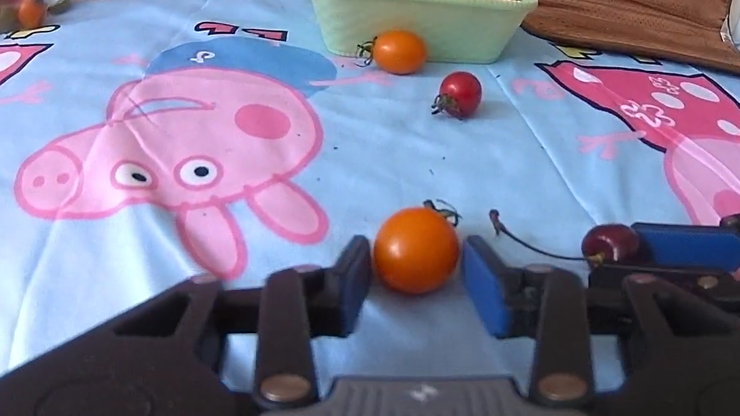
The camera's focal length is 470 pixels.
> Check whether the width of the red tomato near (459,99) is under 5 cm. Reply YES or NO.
YES
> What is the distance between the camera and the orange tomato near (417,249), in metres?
roughly 0.146 m
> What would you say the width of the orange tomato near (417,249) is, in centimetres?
roughly 2.8 cm
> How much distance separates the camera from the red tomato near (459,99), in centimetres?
roughly 25.8 cm
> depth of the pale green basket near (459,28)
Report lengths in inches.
roughly 12.5 in
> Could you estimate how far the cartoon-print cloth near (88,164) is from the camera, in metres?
roughly 0.181 m
